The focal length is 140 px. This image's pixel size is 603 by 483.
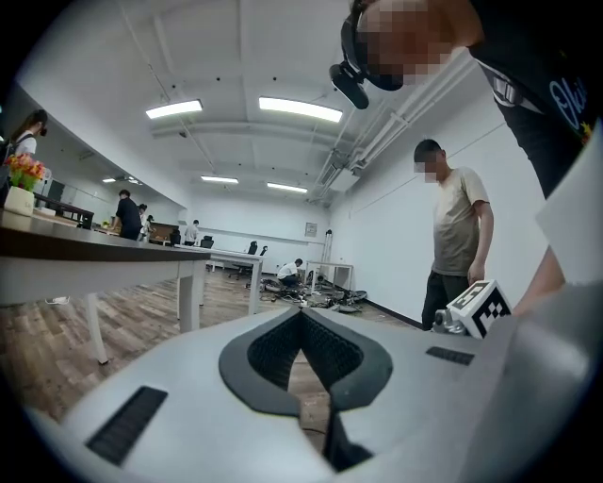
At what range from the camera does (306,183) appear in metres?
4.436

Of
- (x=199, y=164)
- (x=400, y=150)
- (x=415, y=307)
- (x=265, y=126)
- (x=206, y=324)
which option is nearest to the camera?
(x=206, y=324)

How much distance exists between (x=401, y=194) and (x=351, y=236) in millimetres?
1762

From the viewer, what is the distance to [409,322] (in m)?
1.497

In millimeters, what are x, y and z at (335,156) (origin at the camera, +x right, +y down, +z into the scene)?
(840, -1927, 2955)

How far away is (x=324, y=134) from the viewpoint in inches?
101.40

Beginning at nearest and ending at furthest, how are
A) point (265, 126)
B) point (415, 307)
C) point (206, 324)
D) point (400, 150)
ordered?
point (206, 324), point (415, 307), point (400, 150), point (265, 126)

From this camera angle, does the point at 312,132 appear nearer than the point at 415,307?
No

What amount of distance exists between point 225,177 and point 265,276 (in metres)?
3.408

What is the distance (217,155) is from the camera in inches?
135.38

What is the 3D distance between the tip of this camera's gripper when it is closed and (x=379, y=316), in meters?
2.388

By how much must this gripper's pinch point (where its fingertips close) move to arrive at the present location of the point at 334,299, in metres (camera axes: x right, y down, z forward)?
(0.589, 0.986, 2.204)

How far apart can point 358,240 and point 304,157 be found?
99.74 inches

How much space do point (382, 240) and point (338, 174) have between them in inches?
72.34

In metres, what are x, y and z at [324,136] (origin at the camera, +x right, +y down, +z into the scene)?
(0.529, -2.175, 2.588)

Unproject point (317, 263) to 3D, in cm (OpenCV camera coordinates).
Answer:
(40.1, 55.3, 319.9)

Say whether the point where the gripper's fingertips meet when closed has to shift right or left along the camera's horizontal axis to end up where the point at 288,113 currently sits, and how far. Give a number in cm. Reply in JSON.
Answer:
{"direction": "left", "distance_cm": 21.9}

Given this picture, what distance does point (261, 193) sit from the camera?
16.924 feet

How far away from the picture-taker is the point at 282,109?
5.140 feet

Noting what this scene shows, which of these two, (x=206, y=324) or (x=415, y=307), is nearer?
(x=206, y=324)

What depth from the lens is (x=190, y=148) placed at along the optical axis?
3044 millimetres

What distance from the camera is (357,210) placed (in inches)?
135.73

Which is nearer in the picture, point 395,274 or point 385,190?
point 395,274

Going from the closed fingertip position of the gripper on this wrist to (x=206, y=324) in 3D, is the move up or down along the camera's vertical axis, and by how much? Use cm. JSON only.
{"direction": "down", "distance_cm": 77.8}

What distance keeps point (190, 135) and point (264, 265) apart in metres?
4.378

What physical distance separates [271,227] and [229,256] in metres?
3.989

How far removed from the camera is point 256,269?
4.194ft
